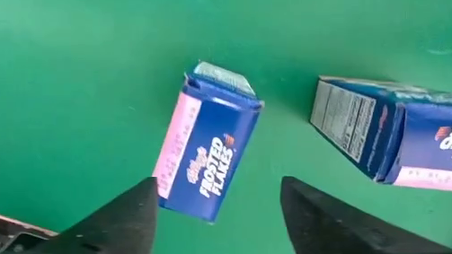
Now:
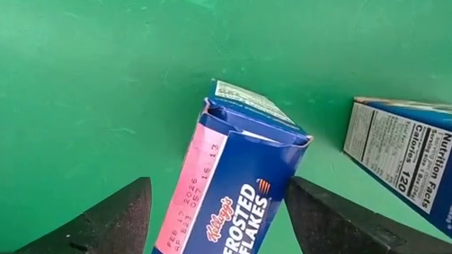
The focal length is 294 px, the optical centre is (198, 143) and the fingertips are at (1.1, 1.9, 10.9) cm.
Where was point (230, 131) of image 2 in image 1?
[204, 98]
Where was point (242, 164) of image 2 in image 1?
[213, 123]
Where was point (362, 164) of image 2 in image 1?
[321, 131]
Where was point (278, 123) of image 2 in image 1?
[239, 93]
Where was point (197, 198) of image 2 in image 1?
[179, 149]
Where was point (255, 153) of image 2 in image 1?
[222, 114]
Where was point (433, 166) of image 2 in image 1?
[363, 126]
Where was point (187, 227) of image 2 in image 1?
[172, 171]
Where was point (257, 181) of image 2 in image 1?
[224, 136]
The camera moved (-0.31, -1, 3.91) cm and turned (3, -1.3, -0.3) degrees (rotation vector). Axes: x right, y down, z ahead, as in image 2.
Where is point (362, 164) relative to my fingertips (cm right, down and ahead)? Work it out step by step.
Match in image 1: (321, 131)
Lens distortion: small
Corrected for the turn = (321, 131) rotated by (-3, 1.3, 0.3) degrees = (329, 147)
Disparity in x = 329 - 362 = -33 px
Pixels from centre = 329 - 198 = 131 px
Depth = (focal length × move right - pixels from centre × move ahead) / disparity = (294 × (-0.31) - 131 × 3.91) / (-33) = (-91.14 - 512.21) / (-33) = -603.35 / (-33) = 18.3 cm
Right of the camera ≈ 10.4 cm
Down from the camera ≈ 1.4 cm
From the fingertips = (right, down, depth) - fingertips = (10.4, 1.4, 18.3) - (1.1, 1.9, 10.9) = (9.3, -0.5, 7.4) cm
Between the fingers? no
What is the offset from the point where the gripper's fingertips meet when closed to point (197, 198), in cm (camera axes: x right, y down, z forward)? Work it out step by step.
Match in image 1: (179, 149)
Lens distortion: small
Corrected for the turn = (179, 149) rotated by (-3, 1.3, 0.3) degrees = (186, 164)
Disparity in y = 164 - 198 = -34 px
Pixels from centre = 164 - 143 = 21 px
Depth = (focal length × move down - pixels from centre × move ahead) / disparity = (294 × (-1) - 21 × 3.91) / (-34) = (-294 - 82.11) / (-34) = -376.11 / (-34) = 11.1 cm
Right of the camera = (x - centre x) × depth / focal length = (197 - 198) × 11.1 / 294 = 0.0 cm
Down from the camera = (y - centre y) × depth / focal length = (198 - 143) × 11.1 / 294 = 2.1 cm
From the fingertips = (right, down, depth) - fingertips = (0.0, 2.1, 11.1) - (1.1, 1.9, 10.9) = (-1.1, 0.2, 0.2) cm
Between the fingers? yes
